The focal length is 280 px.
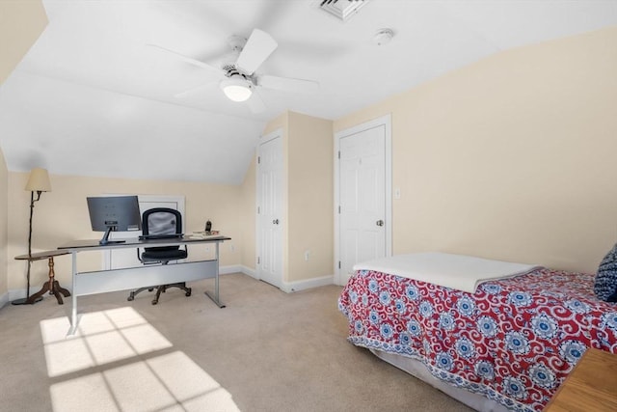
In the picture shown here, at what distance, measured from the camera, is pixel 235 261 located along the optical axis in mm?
4863

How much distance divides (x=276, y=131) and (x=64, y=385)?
10.7 ft

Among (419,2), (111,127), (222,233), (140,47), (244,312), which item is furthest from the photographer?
(222,233)

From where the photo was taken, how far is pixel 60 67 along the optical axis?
102 inches

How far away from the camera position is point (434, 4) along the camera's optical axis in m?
1.79

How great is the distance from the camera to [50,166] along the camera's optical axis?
3.53 metres

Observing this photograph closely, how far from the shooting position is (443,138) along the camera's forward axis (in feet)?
9.04

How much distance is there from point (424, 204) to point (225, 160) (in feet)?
9.99

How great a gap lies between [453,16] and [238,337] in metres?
2.87

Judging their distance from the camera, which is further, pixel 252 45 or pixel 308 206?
pixel 308 206

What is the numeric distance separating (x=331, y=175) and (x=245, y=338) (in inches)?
95.8

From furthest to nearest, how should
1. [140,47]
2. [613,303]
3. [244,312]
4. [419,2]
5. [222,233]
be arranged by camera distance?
[222,233] > [244,312] > [140,47] > [419,2] > [613,303]

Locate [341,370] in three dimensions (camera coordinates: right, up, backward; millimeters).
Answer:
(221, -1094, -1882)

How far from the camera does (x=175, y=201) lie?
4340mm

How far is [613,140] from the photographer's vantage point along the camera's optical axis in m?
1.84

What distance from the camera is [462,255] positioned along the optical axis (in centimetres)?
257

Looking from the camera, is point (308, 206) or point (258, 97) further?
point (308, 206)

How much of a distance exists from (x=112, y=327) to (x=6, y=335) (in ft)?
2.60

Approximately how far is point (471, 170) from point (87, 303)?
427cm

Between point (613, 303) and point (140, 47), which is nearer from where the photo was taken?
point (613, 303)

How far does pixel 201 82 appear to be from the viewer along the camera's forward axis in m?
2.92

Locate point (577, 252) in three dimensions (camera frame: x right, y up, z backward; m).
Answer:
(1.86, -0.32, -1.96)

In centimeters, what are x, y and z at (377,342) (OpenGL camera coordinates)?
(47, -93, -195)
